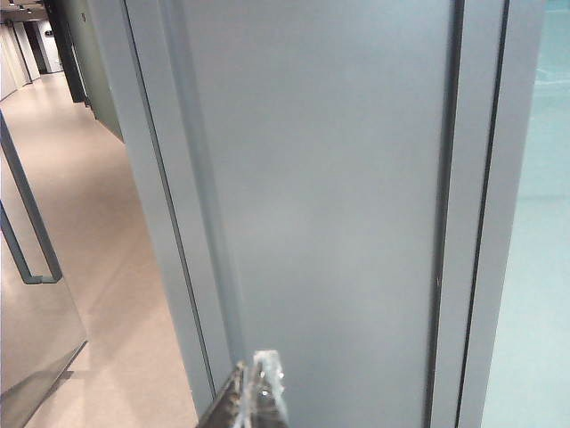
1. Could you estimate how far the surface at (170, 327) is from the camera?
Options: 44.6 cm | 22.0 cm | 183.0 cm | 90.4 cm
183.0 cm
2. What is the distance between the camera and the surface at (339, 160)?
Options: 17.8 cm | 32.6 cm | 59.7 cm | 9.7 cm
32.6 cm
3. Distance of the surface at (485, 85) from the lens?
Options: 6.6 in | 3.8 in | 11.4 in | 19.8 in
11.4 in
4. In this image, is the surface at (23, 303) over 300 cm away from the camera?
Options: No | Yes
No
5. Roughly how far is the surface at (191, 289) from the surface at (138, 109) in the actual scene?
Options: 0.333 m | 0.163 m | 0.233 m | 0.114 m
0.163 m
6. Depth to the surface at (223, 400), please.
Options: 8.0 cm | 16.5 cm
8.0 cm
